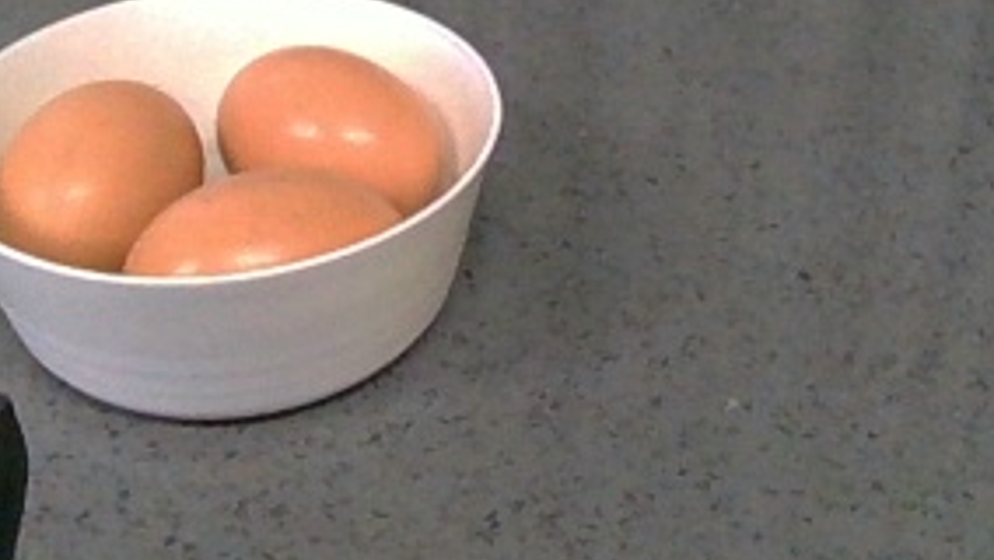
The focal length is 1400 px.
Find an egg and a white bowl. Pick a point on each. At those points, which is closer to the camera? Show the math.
Egg: at (302, 106), depth ≈ 30.7 cm
White bowl: at (274, 341), depth ≈ 25.6 cm
Depths: 25.6 < 30.7
Closer to the camera: white bowl
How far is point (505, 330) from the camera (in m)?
0.301
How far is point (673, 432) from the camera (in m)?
0.274
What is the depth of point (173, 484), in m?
0.264
